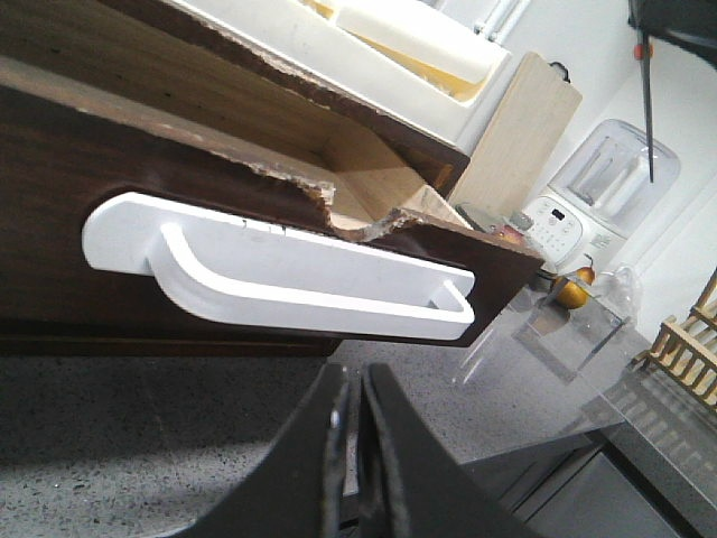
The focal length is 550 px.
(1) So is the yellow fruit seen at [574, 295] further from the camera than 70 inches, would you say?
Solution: No
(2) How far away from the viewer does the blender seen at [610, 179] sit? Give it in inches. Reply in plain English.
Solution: Depth: 48.1 inches.
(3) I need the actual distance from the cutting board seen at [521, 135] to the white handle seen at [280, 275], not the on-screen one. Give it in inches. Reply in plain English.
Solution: Close to 45.0 inches.
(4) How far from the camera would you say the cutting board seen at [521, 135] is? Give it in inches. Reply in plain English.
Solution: That's 49.6 inches.
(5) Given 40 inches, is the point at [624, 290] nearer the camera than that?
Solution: No
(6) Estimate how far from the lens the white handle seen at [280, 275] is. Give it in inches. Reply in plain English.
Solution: It's 8.8 inches away.
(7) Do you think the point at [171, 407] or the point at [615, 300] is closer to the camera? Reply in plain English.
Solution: The point at [171, 407] is closer.
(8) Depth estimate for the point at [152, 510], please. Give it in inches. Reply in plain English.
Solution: It's roughly 11.2 inches from the lens.
